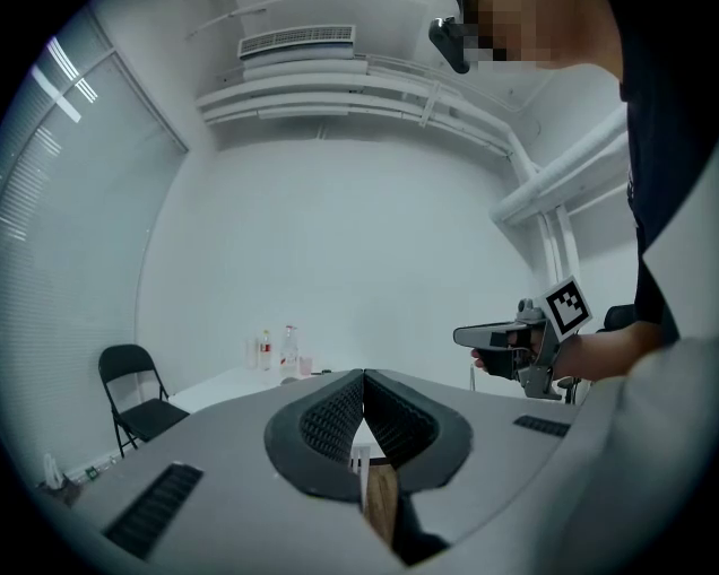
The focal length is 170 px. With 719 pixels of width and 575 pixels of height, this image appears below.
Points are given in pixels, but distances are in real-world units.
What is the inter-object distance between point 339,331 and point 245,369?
0.646 meters

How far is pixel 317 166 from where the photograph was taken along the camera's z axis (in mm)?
1238

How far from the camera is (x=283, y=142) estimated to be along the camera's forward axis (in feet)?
4.178

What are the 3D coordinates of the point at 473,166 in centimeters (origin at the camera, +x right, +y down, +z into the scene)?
(122.1, -130.7, 139.9)

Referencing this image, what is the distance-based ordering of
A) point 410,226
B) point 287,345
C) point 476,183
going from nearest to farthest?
point 287,345 < point 410,226 < point 476,183

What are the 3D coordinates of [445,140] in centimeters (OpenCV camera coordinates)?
(96.9, -166.0, 143.6)

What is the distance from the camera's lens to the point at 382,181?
1252 millimetres

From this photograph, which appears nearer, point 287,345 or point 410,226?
point 287,345

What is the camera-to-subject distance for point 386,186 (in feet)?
4.085

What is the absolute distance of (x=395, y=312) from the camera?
1094mm

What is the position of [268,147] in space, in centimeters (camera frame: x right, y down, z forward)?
(-88.4, -135.5, 125.7)

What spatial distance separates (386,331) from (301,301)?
0.577 meters

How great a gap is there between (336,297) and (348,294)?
82 millimetres

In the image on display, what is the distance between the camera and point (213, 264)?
1.042 metres

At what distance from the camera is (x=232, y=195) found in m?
1.147

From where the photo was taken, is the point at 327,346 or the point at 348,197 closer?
the point at 327,346

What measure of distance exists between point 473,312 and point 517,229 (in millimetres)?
1104

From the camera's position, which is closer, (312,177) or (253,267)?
(253,267)

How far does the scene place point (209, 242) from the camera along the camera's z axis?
1067mm

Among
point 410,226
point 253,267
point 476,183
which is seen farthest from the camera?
point 476,183

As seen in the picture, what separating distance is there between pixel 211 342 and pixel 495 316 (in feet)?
7.021

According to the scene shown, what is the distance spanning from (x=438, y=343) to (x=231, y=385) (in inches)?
48.91

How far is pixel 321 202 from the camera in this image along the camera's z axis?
1.182 meters
